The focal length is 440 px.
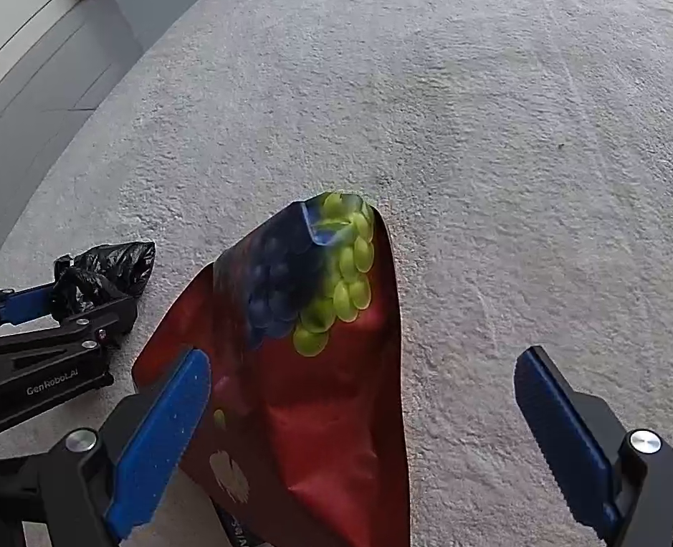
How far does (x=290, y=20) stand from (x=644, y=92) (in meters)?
0.317

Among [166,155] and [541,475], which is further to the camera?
[166,155]

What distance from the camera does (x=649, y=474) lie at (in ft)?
0.192

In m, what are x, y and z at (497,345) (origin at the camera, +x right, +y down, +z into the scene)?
(0.073, 0.034, 0.191)

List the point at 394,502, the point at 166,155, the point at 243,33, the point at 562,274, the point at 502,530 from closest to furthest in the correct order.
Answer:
the point at 394,502, the point at 502,530, the point at 562,274, the point at 166,155, the point at 243,33

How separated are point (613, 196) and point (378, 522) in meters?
0.205

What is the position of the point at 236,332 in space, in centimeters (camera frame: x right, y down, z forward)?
(-3.0, 1.8, 13.0)

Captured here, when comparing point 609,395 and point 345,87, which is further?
point 345,87

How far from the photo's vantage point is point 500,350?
0.622ft

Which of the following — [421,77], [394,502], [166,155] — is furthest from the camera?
[166,155]

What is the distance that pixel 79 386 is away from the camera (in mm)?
166

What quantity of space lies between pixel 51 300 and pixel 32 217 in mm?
172

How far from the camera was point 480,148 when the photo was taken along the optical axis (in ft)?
0.805

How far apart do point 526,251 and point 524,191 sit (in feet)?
0.128

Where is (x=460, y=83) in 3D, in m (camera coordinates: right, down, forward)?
(0.085, -0.130, 0.275)

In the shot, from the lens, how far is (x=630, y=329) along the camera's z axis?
0.574 ft

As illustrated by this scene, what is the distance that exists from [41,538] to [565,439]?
29.1 cm

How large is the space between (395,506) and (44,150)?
19.62 inches

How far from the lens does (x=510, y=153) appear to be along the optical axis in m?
0.238

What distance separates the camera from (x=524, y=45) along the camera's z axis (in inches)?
11.05

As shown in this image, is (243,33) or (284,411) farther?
(243,33)

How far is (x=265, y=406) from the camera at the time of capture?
116mm

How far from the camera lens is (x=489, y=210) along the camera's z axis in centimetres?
22.4
